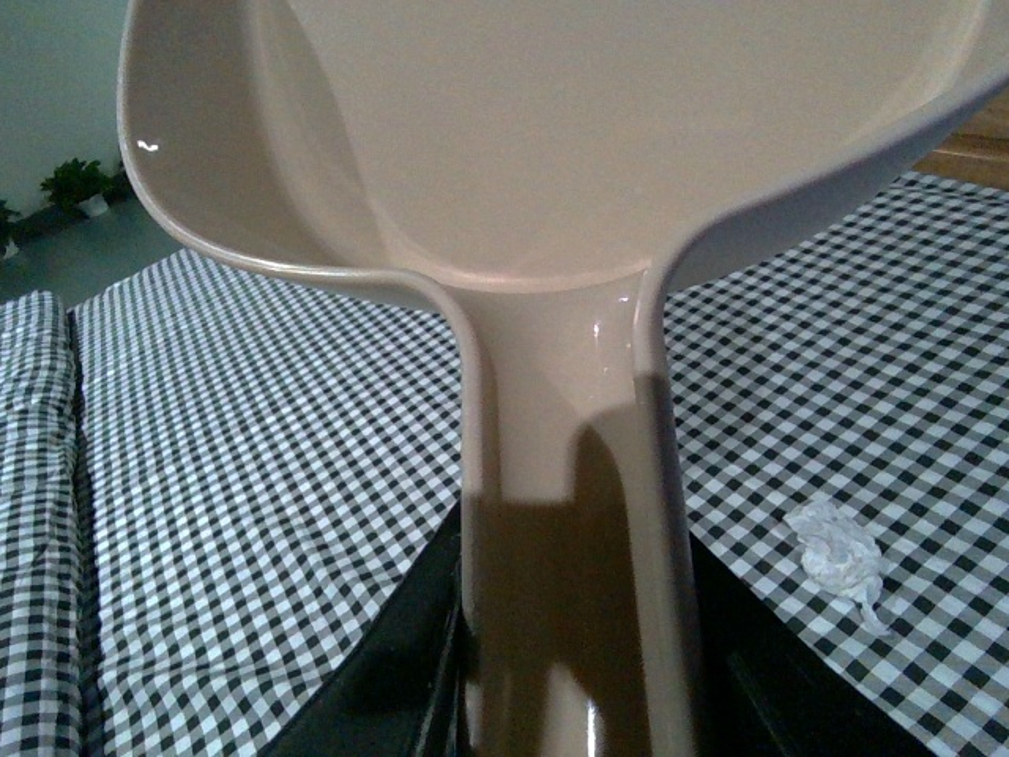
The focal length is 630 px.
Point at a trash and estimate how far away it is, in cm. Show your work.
Location: (841, 551)
Edge pixels: (819, 587), (876, 546)
Apparent size = √((876 - 819)² + (587 - 546)²) = 70 px
Physical size ≈ 4.7 cm
Distance from the camera = focal length × physical size / apparent size = 630 × 4.7 / 70 = 42.3 cm
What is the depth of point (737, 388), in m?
0.57
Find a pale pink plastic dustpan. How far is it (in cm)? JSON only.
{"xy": [601, 141], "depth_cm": 16.2}
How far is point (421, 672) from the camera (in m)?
0.07
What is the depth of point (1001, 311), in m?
0.54
